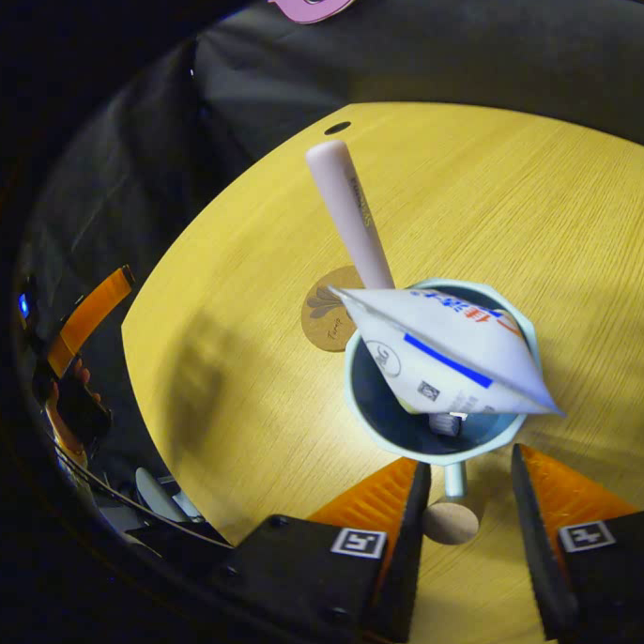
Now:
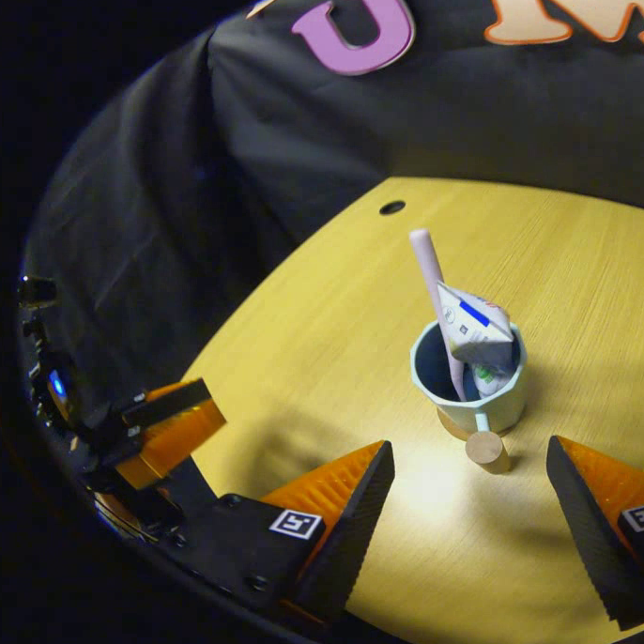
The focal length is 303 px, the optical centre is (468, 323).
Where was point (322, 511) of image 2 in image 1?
on the gripper
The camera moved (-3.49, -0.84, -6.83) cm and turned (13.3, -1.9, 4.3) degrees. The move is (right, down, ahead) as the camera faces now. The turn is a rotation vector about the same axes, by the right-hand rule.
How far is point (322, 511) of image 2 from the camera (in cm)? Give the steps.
Same point in image 1: it moves with the camera, so can't triangulate
Depth: about 7.5 cm
